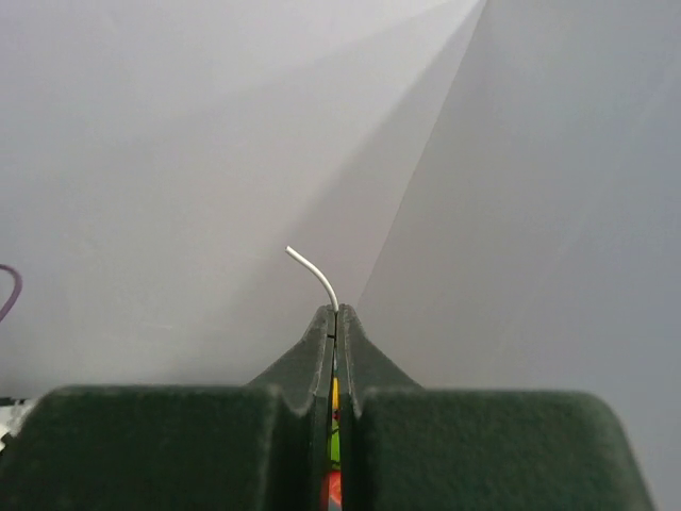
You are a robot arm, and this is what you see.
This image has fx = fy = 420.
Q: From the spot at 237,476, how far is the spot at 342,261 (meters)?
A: 0.958 m.
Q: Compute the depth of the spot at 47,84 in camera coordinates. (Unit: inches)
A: 22.9 in.
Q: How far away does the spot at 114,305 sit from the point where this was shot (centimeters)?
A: 78.8 cm.
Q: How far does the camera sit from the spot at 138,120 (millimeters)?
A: 654 mm.
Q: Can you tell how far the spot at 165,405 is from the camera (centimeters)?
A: 3.3 cm.
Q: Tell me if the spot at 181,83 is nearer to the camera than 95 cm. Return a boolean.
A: True
